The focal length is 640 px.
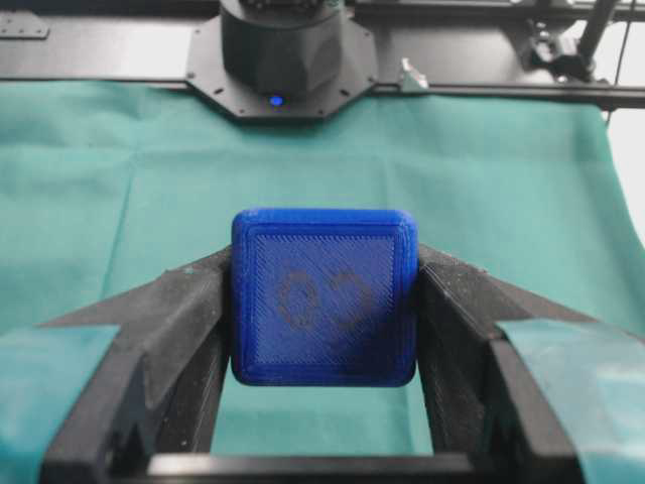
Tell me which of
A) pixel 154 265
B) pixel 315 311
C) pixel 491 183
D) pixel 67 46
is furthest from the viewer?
pixel 67 46

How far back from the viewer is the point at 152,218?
1.858 feet

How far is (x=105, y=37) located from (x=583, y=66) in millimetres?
541

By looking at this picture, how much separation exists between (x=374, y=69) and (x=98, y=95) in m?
0.29

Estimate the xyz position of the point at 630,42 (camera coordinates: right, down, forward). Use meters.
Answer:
(0.378, -0.232, 0.755)

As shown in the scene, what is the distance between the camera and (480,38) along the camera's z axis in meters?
0.75

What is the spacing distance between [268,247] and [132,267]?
0.42m

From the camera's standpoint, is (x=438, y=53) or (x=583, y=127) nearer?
(x=583, y=127)

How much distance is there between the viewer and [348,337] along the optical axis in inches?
5.56

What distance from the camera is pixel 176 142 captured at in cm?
62.2

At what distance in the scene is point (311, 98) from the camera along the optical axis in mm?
640

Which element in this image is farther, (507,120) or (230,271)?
(507,120)

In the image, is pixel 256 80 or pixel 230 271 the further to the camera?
pixel 256 80

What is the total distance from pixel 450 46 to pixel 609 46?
189 millimetres

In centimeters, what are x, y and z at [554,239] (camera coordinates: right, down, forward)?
(21.6, 0.1, 56.9)

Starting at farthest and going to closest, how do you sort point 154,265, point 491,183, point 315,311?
point 491,183
point 154,265
point 315,311

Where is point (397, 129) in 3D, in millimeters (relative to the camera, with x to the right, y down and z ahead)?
(86, -109, 644)

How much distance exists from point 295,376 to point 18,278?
1.470 ft

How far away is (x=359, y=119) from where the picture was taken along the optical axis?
651 millimetres

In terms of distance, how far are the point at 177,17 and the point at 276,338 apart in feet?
2.28

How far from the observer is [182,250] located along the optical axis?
0.55 meters

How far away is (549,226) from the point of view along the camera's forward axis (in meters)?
0.58

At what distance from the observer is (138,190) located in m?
0.59
